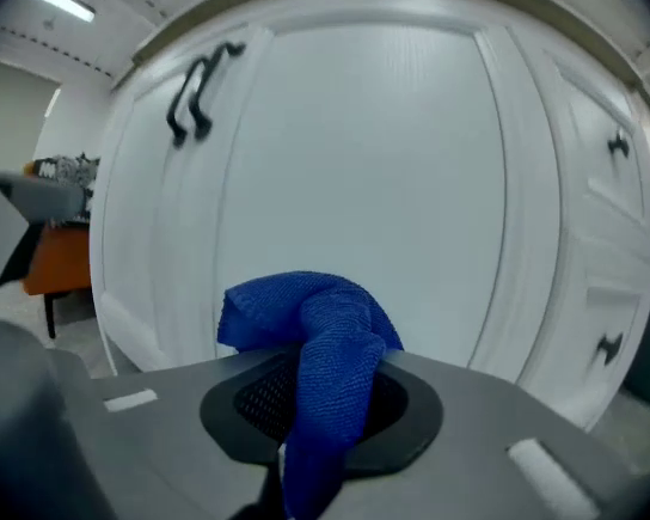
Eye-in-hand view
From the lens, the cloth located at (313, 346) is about 7.8 cm away.
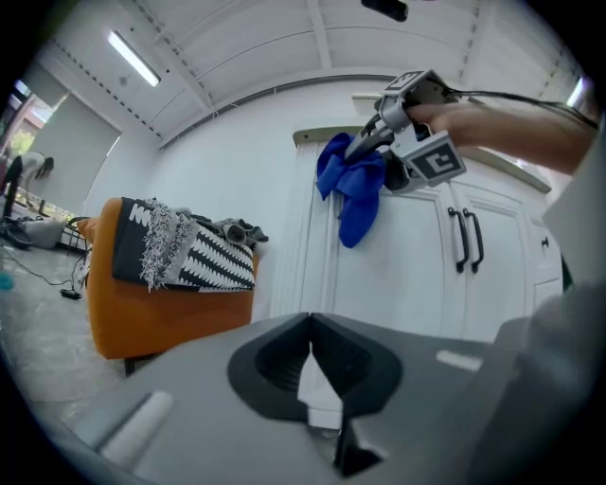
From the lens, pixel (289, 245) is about 24.6 cm away.
